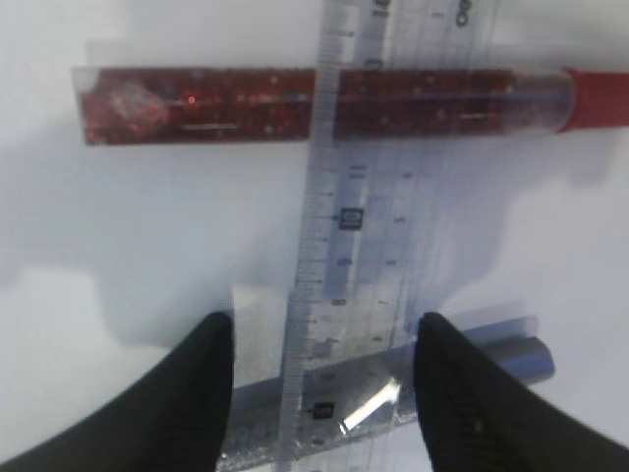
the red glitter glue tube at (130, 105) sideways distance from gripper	Left: 1.4 inches
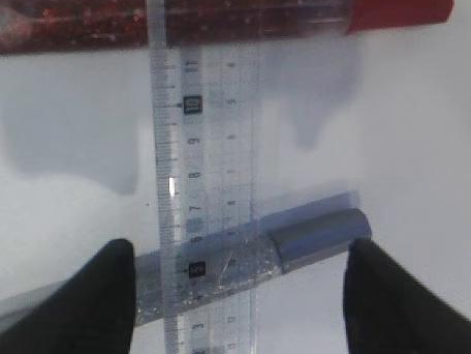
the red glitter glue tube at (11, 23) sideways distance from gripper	Left: 2.1 inches
